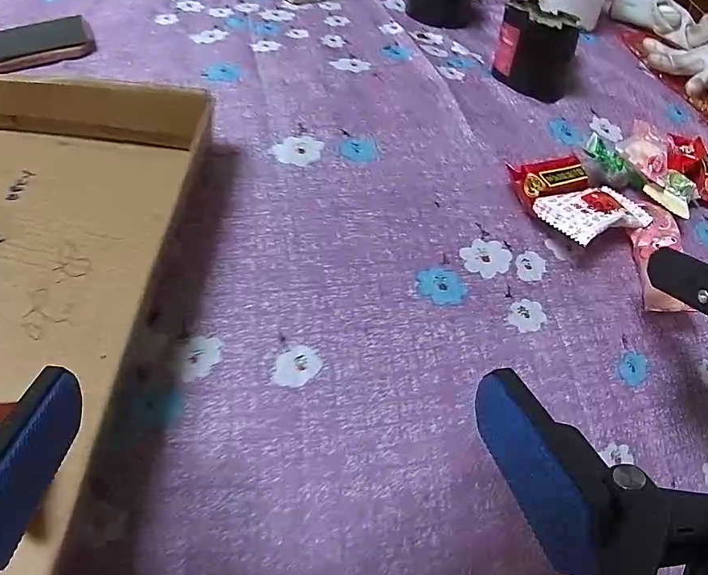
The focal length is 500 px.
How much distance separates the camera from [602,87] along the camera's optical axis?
337mm

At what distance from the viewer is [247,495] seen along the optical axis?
0.517 feet

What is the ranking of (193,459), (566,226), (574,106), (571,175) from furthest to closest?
1. (574,106)
2. (571,175)
3. (566,226)
4. (193,459)

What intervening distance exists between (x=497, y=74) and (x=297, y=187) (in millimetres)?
183

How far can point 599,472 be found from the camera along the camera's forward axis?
76 millimetres

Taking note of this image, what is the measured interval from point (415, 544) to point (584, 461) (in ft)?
0.320

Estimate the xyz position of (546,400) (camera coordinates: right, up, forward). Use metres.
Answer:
(0.082, -0.048, 0.194)

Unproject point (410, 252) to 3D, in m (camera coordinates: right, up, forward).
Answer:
(0.026, 0.016, 0.227)

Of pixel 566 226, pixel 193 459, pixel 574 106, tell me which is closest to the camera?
pixel 193 459

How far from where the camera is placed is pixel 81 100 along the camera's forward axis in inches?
8.56

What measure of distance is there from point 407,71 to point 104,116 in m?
0.196

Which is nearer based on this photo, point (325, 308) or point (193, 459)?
point (193, 459)

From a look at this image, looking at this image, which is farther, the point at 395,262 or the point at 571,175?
the point at 571,175

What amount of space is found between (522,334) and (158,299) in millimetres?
157

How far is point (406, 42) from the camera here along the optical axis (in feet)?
1.090

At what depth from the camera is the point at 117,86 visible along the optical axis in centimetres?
21.2

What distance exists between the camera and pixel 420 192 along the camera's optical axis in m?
0.249

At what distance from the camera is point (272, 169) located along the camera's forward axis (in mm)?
245

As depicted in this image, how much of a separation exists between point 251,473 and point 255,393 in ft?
0.101

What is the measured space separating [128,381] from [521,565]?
6.40 inches

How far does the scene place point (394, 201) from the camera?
0.800 ft

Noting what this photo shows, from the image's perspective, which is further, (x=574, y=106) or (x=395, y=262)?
(x=574, y=106)

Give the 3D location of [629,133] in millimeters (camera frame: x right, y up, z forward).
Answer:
(212, 106, 317)
